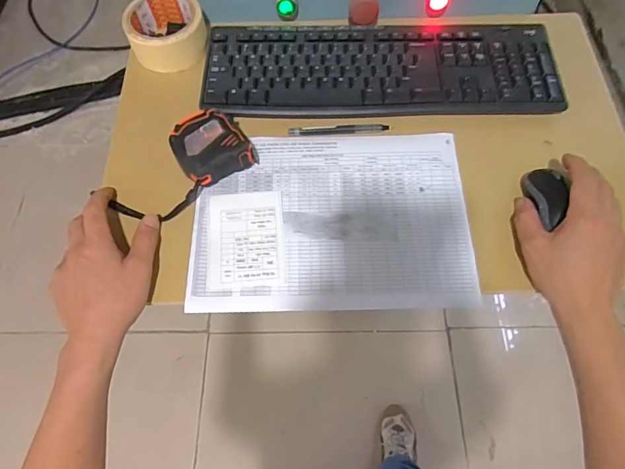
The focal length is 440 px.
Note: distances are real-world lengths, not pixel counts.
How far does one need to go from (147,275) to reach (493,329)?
4.034 feet

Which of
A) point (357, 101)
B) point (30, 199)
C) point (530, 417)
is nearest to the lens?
point (357, 101)

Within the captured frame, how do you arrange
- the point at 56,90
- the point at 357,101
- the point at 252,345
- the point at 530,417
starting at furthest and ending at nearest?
the point at 56,90, the point at 252,345, the point at 530,417, the point at 357,101

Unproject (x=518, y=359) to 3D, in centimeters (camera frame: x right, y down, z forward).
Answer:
(61.2, 37.1, 131.8)

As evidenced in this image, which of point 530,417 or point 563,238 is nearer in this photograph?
point 563,238

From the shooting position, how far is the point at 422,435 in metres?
1.335

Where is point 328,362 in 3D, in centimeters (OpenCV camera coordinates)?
(5.2, 41.2, 142.4)

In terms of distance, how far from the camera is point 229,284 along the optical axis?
448 mm

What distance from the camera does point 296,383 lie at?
1410 millimetres

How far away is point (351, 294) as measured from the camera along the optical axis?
0.440 m

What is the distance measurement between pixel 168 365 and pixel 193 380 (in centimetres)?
9.2

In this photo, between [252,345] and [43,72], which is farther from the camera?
[43,72]

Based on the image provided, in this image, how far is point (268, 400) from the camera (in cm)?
139.6

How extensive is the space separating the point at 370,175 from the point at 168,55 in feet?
0.936

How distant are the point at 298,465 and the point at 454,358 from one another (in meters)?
0.580

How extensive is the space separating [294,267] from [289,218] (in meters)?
0.056

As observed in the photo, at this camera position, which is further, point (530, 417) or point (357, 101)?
point (530, 417)

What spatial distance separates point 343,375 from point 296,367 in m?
0.152

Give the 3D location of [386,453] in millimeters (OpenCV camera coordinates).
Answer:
(207, 617, 1251)

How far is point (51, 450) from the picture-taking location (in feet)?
1.137

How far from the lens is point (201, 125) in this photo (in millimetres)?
480

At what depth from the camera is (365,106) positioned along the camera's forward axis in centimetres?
51.9

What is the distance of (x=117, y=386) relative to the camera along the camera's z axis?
1.335 m
